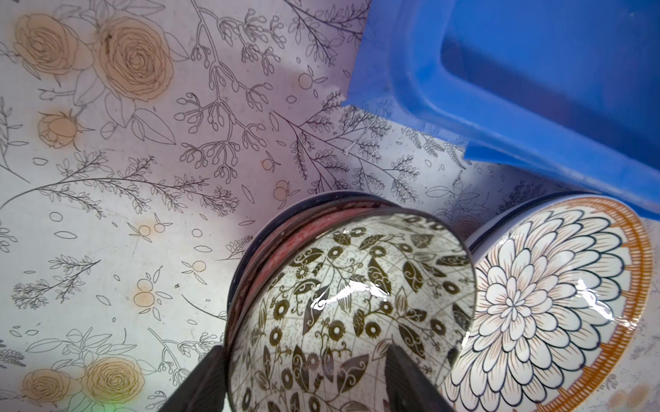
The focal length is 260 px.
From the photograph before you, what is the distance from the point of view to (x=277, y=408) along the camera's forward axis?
11.9 centimetres

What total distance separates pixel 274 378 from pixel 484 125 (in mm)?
138

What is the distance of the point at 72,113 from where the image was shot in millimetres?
133

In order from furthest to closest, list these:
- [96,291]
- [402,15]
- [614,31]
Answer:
[614,31] > [96,291] > [402,15]

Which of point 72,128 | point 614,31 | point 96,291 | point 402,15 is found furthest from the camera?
point 614,31

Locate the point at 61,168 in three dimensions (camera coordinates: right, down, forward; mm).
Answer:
(-155, -21, 136)

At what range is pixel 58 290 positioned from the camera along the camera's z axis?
0.148m

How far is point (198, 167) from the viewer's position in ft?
0.516

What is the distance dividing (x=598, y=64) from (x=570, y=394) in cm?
26.4

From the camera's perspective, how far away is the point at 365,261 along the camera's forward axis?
15.4 centimetres

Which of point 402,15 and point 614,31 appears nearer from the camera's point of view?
point 402,15

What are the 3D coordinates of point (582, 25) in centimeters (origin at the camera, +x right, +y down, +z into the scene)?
(18.1, -12.3, 20.9)

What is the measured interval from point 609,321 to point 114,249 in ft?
1.326

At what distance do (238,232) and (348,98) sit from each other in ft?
0.366

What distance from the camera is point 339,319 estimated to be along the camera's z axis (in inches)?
6.26

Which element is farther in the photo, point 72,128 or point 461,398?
point 461,398

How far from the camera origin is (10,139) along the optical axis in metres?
0.127

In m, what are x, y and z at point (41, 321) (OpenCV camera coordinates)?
(-0.187, 0.070, 0.149)

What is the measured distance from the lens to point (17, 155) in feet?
0.422

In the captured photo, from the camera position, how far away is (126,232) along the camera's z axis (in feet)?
0.502

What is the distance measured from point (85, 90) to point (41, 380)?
0.608 feet

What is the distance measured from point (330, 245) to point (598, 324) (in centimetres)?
27.9
